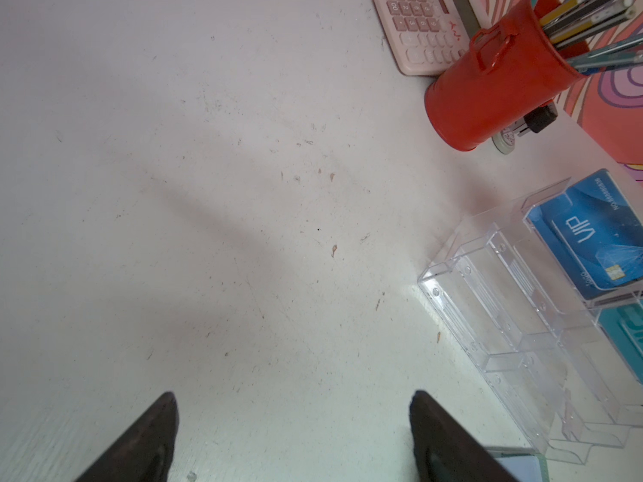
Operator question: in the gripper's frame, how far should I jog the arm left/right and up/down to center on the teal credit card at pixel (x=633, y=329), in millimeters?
279 to the right, 75 down
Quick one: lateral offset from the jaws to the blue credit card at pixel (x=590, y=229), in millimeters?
238 to the right
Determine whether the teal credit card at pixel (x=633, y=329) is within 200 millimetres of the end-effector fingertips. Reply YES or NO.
NO.
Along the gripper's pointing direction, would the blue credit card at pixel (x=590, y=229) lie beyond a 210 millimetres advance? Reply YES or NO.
NO.
